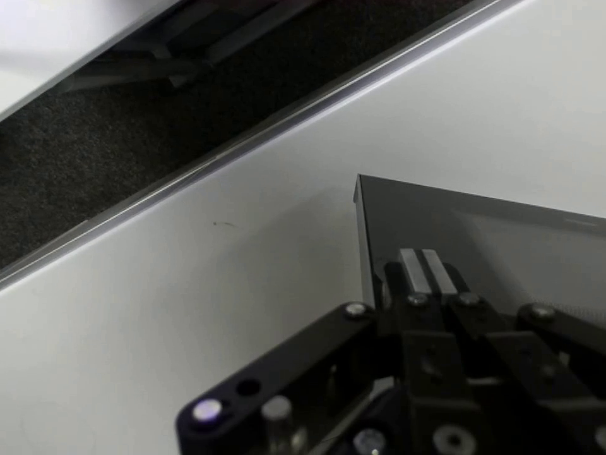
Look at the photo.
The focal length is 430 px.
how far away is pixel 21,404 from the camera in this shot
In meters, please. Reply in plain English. The camera sees pixel 21,404 at a depth of 0.499 meters.
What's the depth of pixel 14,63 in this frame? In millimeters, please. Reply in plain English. The camera is separated from pixel 14,63 by 501 millimeters.
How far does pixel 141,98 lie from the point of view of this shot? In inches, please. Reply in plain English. Pixel 141,98 lies at roughly 50.0 inches from the camera.
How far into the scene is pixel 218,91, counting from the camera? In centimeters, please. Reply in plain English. From the lens, pixel 218,91 is about 123.9 centimeters away.
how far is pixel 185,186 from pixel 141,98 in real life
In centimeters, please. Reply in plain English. Pixel 141,98 and pixel 185,186 sit about 100.2 centimeters from each other.
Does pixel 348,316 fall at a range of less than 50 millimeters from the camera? No.
